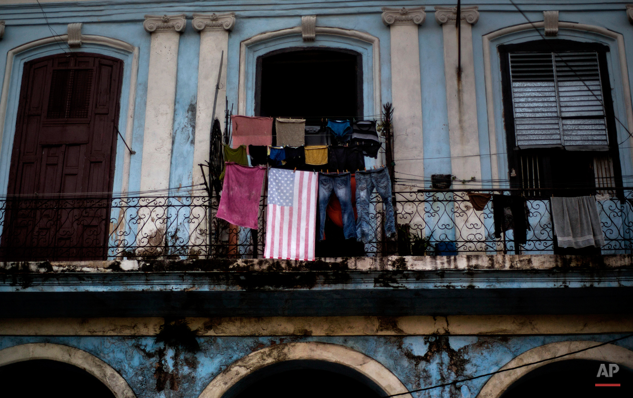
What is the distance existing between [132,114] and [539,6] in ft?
20.7

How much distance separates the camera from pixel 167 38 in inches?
386

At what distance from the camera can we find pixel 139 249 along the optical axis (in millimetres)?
8680

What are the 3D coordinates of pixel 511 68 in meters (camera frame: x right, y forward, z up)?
(2.90, 9.59, 1.93)

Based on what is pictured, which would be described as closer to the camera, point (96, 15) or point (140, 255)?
point (140, 255)

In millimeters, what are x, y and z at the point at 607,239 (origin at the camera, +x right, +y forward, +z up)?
(3569, 7922, -494)

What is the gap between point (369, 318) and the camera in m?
8.20

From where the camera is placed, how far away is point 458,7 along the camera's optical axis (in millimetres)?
8906

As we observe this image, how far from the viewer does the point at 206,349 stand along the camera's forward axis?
8180mm

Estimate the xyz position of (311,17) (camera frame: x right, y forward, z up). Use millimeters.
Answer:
(-82, 9781, 2758)

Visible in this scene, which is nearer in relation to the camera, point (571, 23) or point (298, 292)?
point (298, 292)

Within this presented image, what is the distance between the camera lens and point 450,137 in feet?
29.7

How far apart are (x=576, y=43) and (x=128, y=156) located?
6.82 meters

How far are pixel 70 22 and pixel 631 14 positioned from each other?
851 centimetres

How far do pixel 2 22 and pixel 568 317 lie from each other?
366 inches

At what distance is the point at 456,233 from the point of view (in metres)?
8.55

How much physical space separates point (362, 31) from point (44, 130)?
4983 millimetres

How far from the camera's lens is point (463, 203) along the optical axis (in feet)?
28.5

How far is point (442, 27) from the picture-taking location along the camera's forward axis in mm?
9656

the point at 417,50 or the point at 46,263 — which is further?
the point at 417,50

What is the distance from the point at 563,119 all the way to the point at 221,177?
501 cm
